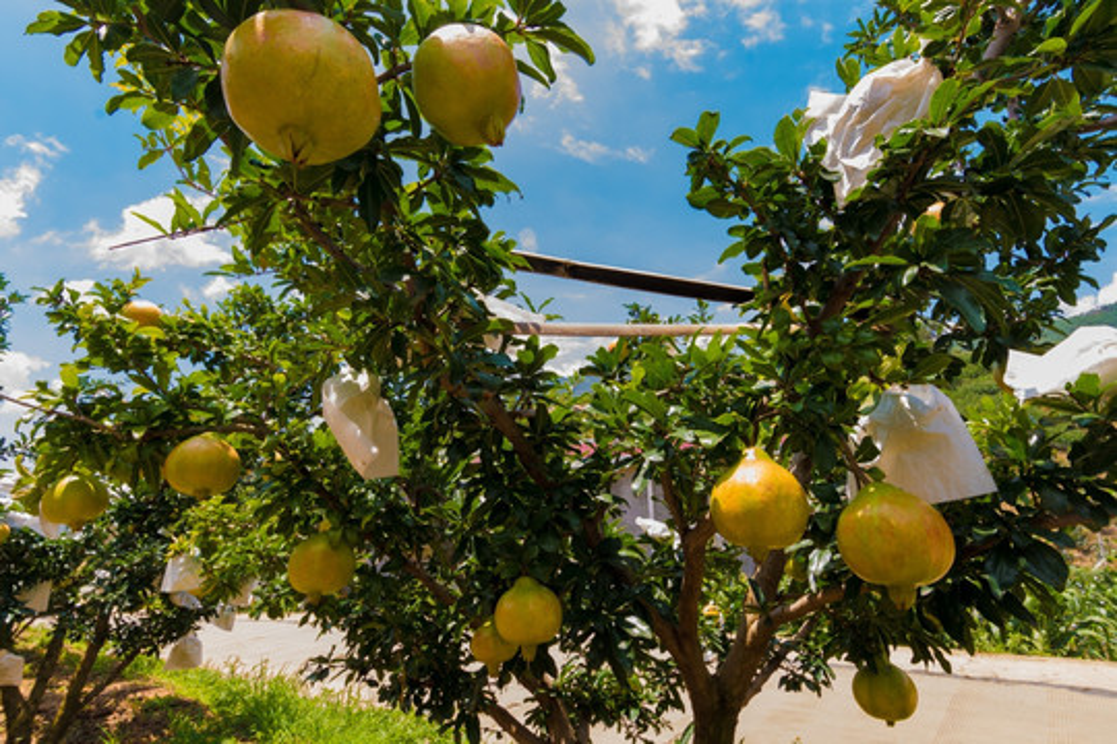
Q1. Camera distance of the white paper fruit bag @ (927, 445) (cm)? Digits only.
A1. 76.0

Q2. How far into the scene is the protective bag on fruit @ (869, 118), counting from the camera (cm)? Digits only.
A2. 79.6

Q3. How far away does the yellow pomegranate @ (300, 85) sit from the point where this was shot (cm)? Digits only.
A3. 44.5

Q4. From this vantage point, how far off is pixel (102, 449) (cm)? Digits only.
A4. 94.3

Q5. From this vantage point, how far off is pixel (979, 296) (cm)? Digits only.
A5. 68.3

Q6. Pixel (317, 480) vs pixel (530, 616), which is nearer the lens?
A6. pixel (530, 616)

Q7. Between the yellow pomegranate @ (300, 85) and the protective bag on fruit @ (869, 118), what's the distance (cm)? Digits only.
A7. 61.1

